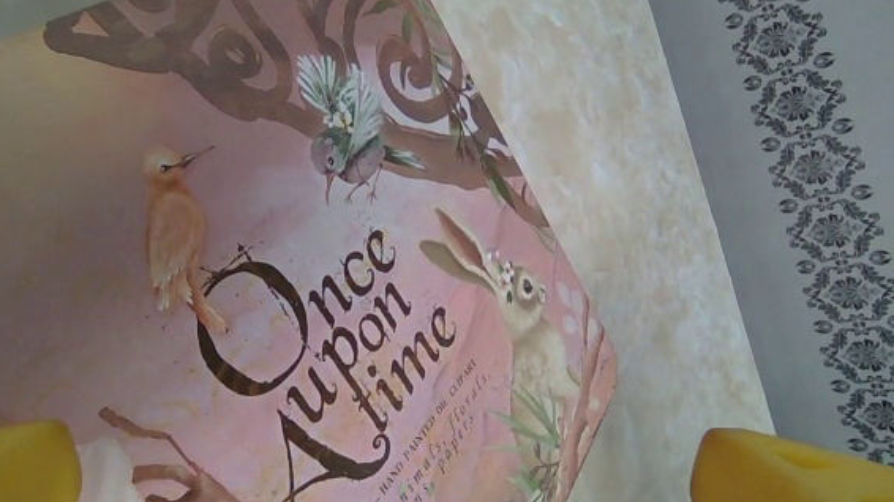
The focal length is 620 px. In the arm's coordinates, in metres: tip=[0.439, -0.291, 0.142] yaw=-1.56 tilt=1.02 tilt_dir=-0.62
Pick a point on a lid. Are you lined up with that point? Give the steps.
Lid: at (278, 321)
Spot straight below the gripper: (242, 448)
Gap right in the picture ≈ 0.006 m
Gap up in the picture ≈ 0.026 m
Picture right, in the arm's axes = (cos(yaw), sin(yaw)) = (cos(-1.56), sin(-1.56)) = (0.011, -1.000)
Picture up, in the arm's axes = (-sin(yaw), cos(yaw)) = (1.000, 0.011)
Move = gap right × picture right + gap up × picture up = 0.006 × (0.011, -1.000) + 0.026 × (1.000, 0.011) = (0.026, -0.006) m
Goal = tip + move = (0.439, -0.291) + (0.026, -0.006) = (0.465, -0.297) m
Length of the move = √(0.026² + (-0.006)²) = 0.027 m
Lined up (within 0.02 m)? 0.027 ≥ 0.02, so no
